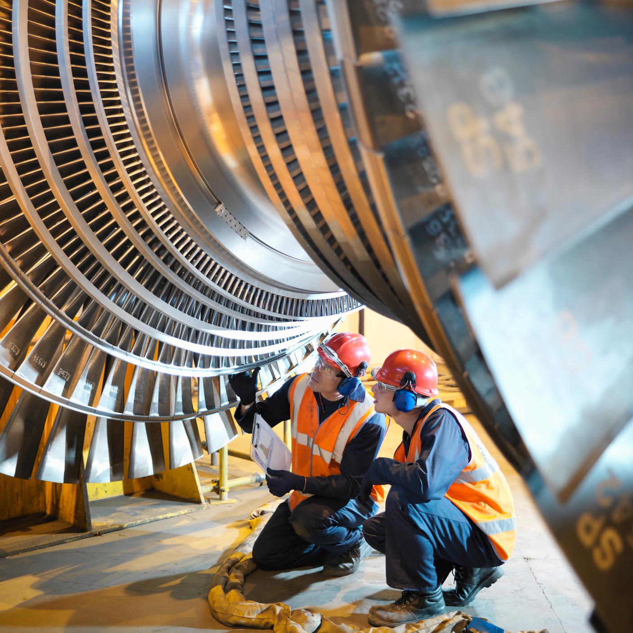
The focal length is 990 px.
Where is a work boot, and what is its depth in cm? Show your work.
Pixel: (407, 608)
Endpoints: (367, 620), (443, 599)
Size in pixels = √((443 - 367)² + (620 - 599)²) = 79 px
Physical size ≈ 31.2 cm
Depth = focal length · physical size / size in pixels = 990 · 31.2 / 79 = 391.0 cm
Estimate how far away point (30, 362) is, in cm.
364.1
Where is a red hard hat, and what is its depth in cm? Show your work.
Pixel: (409, 364)
Endpoints: (373, 369), (437, 377)
Size in pixels = √((437 - 373)² + (377 - 369)²) = 64 px
Physical size ≈ 26.2 cm
Depth = focal length · physical size / size in pixels = 990 · 26.2 / 64 = 405.3 cm
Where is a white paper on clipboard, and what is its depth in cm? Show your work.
Pixel: (268, 447)
Endpoints: (255, 414), (280, 470)
Size in pixels = √((280 - 255)² + (470 - 414)²) = 61 px
Physical size ≈ 26.1 cm
Depth = focal length · physical size / size in pixels = 990 · 26.1 / 61 = 423.6 cm
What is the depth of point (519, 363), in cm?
218.4
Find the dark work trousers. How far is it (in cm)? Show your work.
Pixel: (426, 541)
Endpoints: (363, 526), (501, 561)
Size in pixels = √((501 - 363)² + (561 - 526)²) = 142 px
Physical size ≈ 56.5 cm
Depth = focal length · physical size / size in pixels = 990 · 56.5 / 142 = 393.9 cm
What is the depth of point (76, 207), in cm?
332.0
